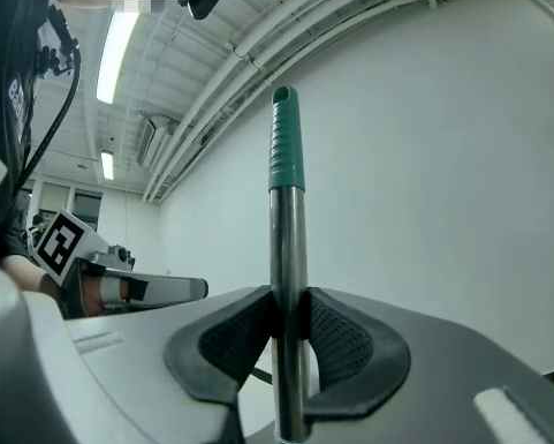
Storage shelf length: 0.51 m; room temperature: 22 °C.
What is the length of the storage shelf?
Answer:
The storage shelf is 0.51 m long.
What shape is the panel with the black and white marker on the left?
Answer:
Square
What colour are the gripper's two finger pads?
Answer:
Black
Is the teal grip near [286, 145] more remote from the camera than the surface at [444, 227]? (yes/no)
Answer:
no
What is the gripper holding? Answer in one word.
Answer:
Pole
